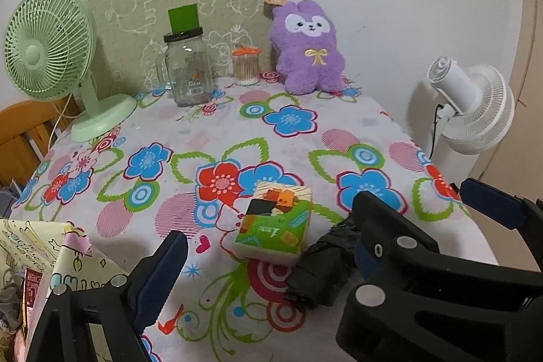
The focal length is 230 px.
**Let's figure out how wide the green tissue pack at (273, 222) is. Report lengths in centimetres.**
Around 5.3 cm across.

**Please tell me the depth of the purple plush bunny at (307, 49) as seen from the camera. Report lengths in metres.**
0.374 m or so.

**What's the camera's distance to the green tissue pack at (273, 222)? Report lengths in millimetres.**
Depth: 183 mm.

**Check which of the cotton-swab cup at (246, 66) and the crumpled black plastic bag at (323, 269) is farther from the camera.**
I think the cotton-swab cup.

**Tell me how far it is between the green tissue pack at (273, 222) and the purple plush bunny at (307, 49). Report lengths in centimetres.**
Looks like 32.6 cm.

